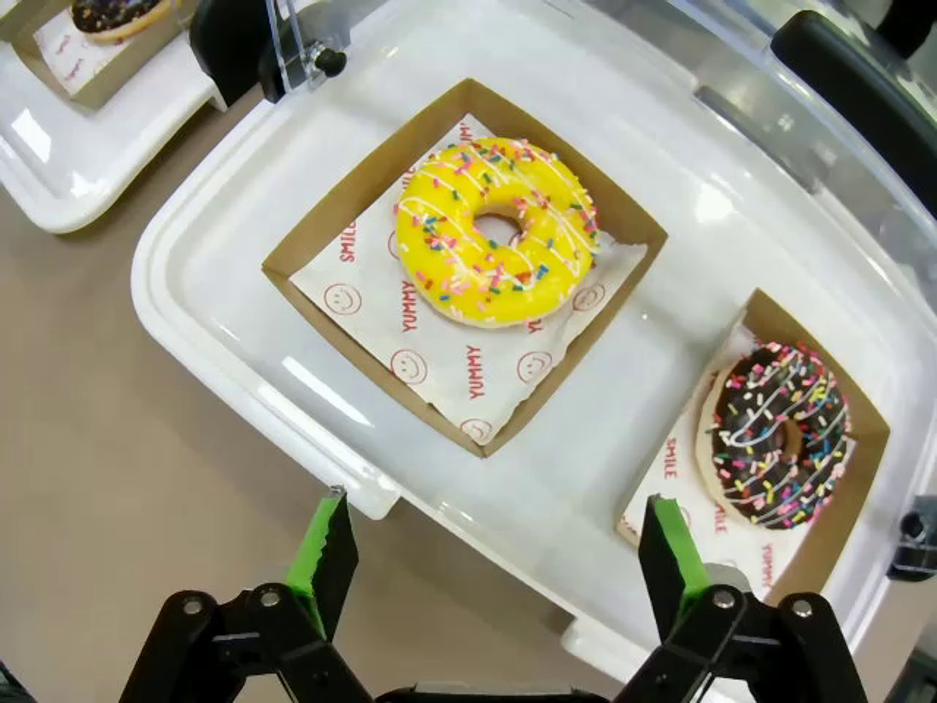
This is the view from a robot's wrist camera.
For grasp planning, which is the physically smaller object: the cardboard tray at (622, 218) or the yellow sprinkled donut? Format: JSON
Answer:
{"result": "yellow sprinkled donut"}
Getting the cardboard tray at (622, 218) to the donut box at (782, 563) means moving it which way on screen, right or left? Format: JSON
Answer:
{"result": "right"}
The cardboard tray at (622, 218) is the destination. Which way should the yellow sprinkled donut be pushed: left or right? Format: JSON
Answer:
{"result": "right"}
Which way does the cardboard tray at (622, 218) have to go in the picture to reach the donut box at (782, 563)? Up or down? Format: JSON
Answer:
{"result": "down"}
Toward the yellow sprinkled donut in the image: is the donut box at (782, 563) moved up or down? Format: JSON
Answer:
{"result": "up"}
